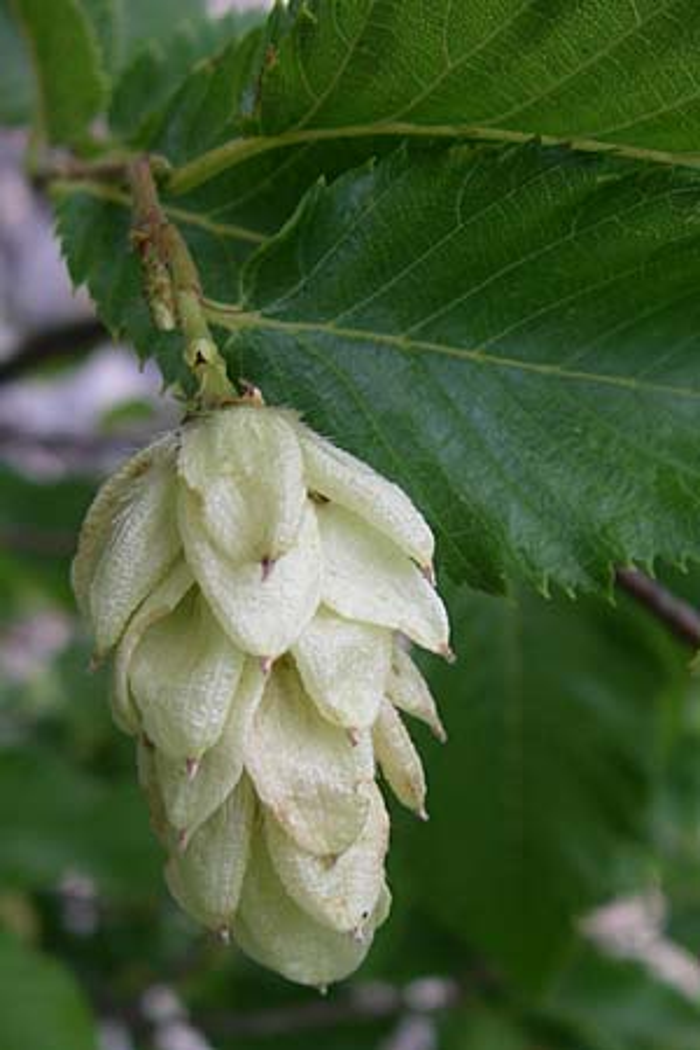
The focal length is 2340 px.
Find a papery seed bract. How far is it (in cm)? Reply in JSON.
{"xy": [127, 542], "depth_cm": 18.4}
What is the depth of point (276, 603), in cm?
17.8
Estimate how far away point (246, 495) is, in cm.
18.3
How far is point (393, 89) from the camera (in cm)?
20.6
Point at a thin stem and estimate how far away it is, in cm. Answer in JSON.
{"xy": [176, 285], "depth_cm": 20.1}
